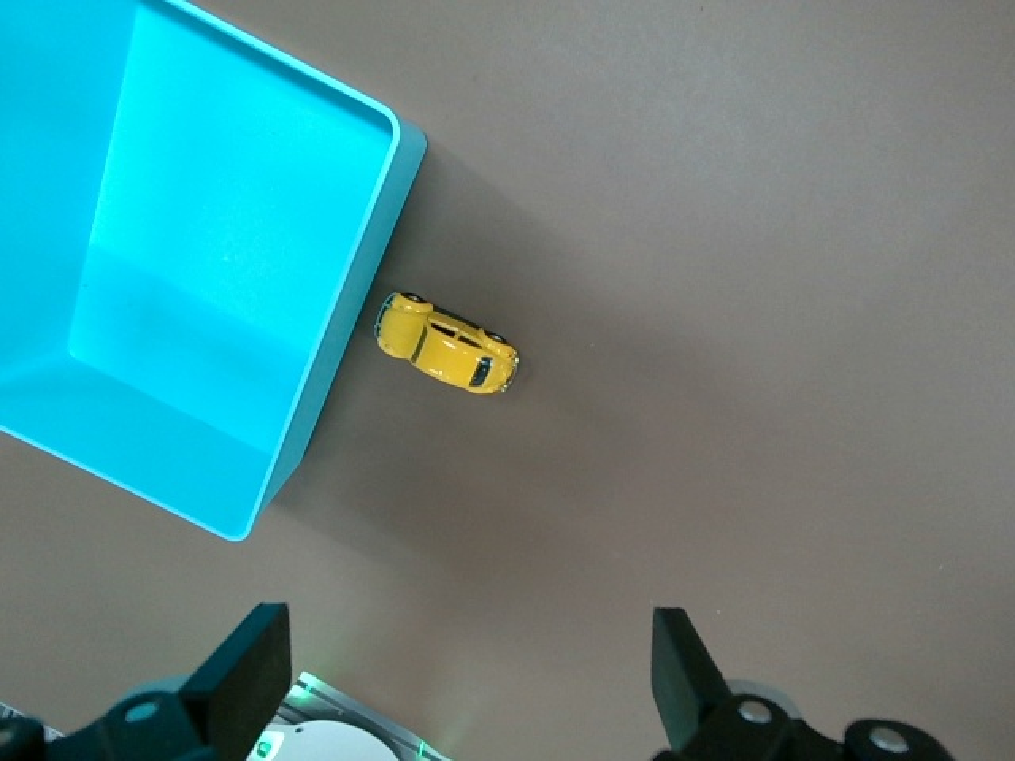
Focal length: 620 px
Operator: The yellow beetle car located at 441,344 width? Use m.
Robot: The estimated width of the yellow beetle car located at 441,344 is 0.049 m.
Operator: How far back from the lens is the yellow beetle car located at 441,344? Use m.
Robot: Relative to the camera, the yellow beetle car located at 441,344 sits at a depth of 0.449 m.
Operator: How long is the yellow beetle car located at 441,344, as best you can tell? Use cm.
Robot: The longest visible dimension of the yellow beetle car located at 441,344 is 11.2 cm.
